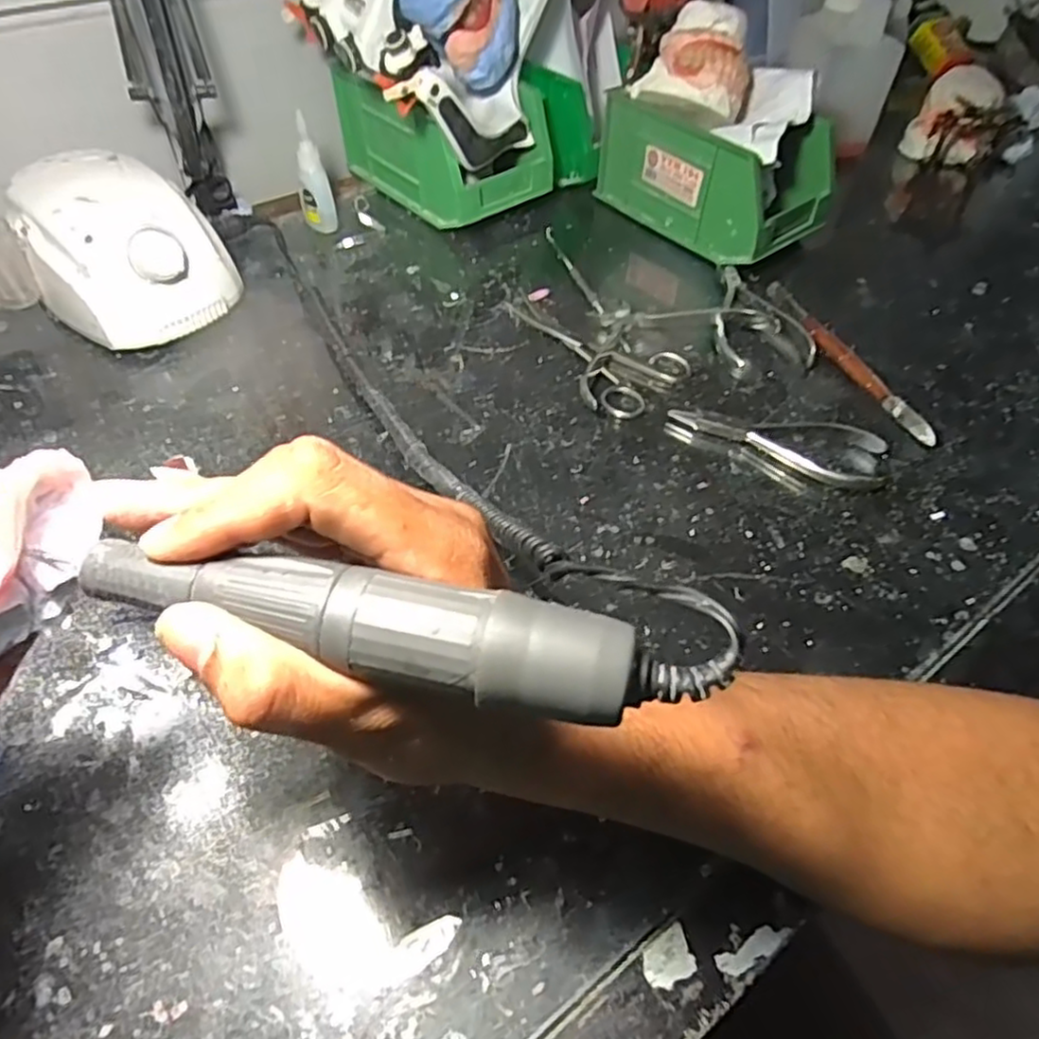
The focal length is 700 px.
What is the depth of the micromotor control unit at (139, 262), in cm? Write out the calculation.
Edges: (78, 149), (168, 343)
Actual span across the view: about 14.5 cm
Apparent span = sqrt((168 - 78)^2 + (343 - 149)^2) = 214 px
Depth = focal length * actual span / apparent span = 700 * 14.5 / 214 = 47.4 cm
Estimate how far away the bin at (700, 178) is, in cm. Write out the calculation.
Edges: (599, 164), (832, 196)
Actual span across the view: about 19.3 cm
Apparent span = sqrt((832 - 599)^2 + (196 - 164)^2) = 235 px
Depth = focal length * actual span / apparent span = 700 * 19.3 / 235 = 57.5 cm
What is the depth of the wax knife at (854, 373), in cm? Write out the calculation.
Edges: (768, 286), (936, 445)
Actual span across the view: about 15.8 cm
Apparent span = sqrt((936 - 768)^2 + (445 - 286)^2) = 231 px
Depth = focal length * actual span / apparent span = 700 * 15.8 / 231 = 47.9 cm
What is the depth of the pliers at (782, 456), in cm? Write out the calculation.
Edges: (666, 431), (887, 451)
Actual span across the view: about 13.6 cm
Apparent span = sqrt((887 - 666)^2 + (451 - 431)^2) = 222 px
Depth = focal length * actual span / apparent span = 700 * 13.6 / 222 = 42.9 cm
